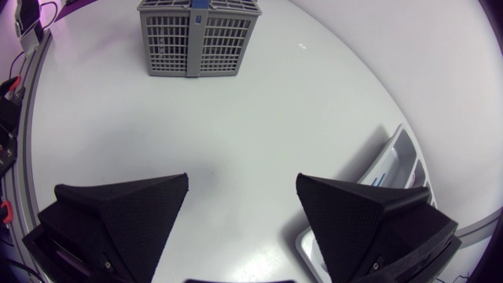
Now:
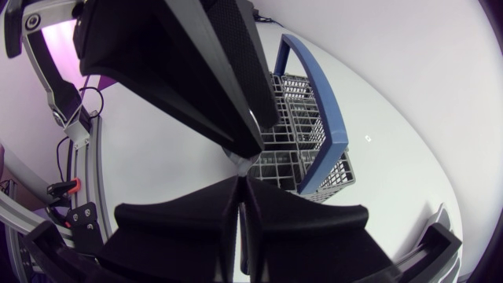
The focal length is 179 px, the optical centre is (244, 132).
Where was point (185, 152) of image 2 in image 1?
[111, 40]
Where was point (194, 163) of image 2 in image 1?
[116, 46]
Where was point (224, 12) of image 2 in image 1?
out of view
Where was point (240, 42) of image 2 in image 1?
out of view
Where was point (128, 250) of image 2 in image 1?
on the gripper
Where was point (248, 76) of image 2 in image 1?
out of view
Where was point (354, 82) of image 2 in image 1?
[297, 13]
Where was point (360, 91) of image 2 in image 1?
[301, 19]
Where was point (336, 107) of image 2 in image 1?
out of view
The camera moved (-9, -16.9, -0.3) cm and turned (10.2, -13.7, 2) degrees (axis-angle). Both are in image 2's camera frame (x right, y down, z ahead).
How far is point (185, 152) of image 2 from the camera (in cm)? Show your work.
In image 1: (111, 40)
Lens distortion: too large to triangulate
Depth ≈ 34.8 cm
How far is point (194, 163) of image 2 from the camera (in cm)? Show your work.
In image 1: (116, 46)
Lens distortion: too large to triangulate
Depth ≈ 33.6 cm
